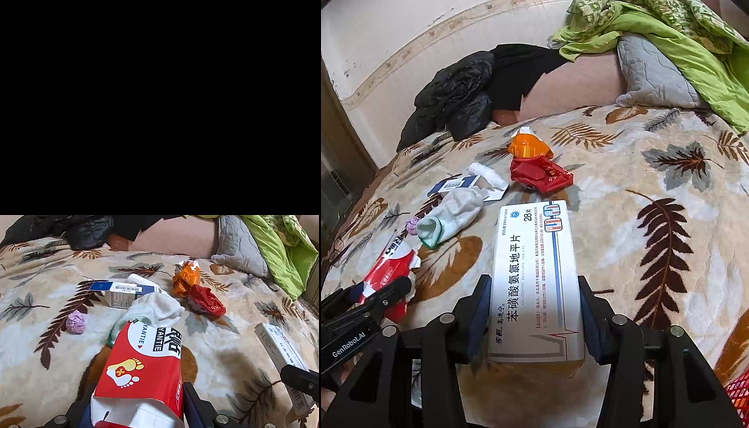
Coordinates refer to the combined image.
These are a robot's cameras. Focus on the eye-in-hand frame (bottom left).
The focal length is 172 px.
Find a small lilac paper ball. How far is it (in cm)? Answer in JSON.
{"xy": [76, 322], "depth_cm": 20.2}
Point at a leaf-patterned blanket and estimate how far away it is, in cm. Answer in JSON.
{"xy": [3, 350], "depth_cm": 16.5}
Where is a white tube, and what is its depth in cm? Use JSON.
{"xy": [142, 280], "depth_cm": 29.6}
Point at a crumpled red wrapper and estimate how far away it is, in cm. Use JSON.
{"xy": [206, 300], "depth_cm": 27.0}
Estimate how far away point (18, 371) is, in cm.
15.2
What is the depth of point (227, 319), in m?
0.289
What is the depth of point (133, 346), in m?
0.117
